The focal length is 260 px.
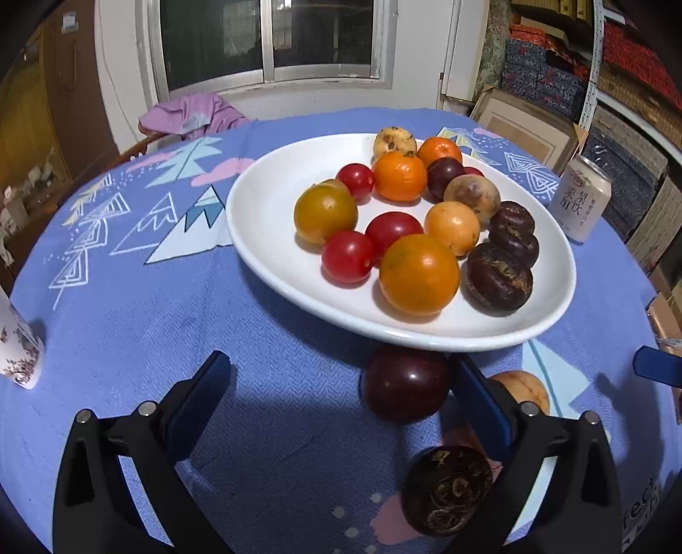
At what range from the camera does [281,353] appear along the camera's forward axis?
13.1 centimetres

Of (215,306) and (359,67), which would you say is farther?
(359,67)

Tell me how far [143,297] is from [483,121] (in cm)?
152.6

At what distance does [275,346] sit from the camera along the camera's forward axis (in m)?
0.134

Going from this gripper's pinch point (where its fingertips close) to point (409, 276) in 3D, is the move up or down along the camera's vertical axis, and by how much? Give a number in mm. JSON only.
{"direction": "up", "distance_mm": 37}

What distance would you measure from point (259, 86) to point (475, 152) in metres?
1.082

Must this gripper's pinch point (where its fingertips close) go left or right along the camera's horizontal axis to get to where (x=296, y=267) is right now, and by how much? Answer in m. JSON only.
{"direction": "left", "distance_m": 0.023}

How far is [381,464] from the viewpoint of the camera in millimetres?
95

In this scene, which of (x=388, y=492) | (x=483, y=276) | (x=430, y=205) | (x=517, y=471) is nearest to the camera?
(x=517, y=471)

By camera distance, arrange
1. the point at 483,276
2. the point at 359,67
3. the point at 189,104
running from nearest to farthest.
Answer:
the point at 483,276 → the point at 189,104 → the point at 359,67

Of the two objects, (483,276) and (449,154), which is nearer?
(483,276)

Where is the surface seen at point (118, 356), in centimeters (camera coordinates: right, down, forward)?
(-14.2, 4.9, 12.1)

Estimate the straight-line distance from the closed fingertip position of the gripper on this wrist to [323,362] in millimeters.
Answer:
9

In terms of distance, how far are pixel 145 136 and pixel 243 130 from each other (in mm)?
1020

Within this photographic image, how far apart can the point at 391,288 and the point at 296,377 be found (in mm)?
63

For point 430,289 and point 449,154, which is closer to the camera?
point 430,289

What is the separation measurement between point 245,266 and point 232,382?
0.260ft

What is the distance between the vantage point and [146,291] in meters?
0.155

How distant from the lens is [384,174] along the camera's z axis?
186 millimetres

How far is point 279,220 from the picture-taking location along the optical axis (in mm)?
178

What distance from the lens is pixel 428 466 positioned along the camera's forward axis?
81 mm

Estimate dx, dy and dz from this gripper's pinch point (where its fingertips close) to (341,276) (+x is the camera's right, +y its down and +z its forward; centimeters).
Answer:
(0.3, -3.7, 0.3)

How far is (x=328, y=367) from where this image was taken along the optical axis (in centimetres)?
12.7

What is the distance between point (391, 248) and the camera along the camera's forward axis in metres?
0.115

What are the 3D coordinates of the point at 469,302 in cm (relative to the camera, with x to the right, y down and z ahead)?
(7.5, 1.2, 13.4)

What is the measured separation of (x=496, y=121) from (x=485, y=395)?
1.435 metres

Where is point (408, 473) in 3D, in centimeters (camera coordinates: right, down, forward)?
(3.1, 8.2, 8.7)
